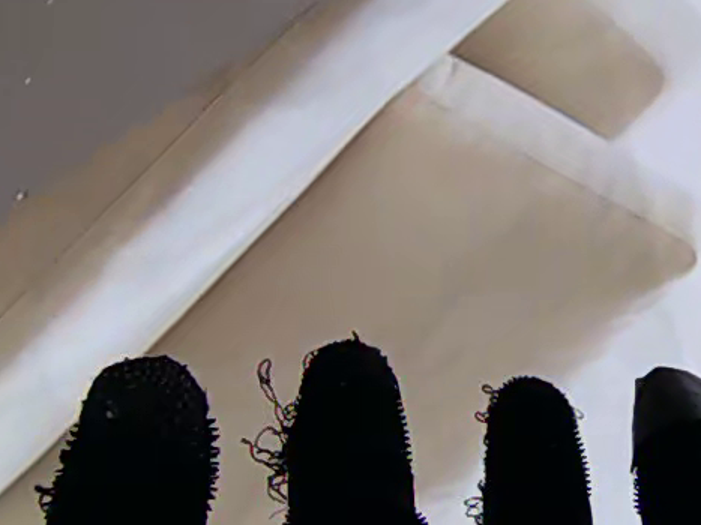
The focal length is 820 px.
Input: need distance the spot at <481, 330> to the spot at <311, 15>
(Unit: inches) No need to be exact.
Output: 9 inches
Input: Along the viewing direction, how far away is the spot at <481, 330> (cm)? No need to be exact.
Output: Somewhere near 52 centimeters.
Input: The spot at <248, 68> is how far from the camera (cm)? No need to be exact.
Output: The depth is 53 centimeters.
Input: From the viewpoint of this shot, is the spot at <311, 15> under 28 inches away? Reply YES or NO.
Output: YES
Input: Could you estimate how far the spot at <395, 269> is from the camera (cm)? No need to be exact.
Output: The spot at <395, 269> sits about 53 centimeters away.
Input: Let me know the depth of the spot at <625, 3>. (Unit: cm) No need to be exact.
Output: Roughly 53 centimeters.
